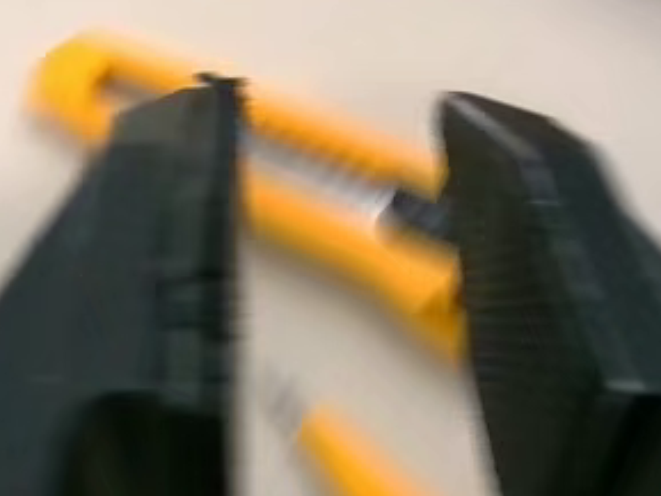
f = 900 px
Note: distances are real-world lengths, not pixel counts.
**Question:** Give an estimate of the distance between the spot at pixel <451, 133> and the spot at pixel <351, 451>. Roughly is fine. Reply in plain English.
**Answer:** It comes to 8 cm.

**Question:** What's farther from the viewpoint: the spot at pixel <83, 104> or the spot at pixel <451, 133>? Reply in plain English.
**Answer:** Farther: the spot at pixel <83, 104>

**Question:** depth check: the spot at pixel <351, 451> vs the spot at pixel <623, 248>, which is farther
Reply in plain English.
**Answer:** the spot at pixel <351, 451>

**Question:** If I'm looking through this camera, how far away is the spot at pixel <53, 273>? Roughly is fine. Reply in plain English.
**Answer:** Looks like 7 cm.

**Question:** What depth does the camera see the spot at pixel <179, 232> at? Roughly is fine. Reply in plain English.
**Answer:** Estimated at 7 cm.

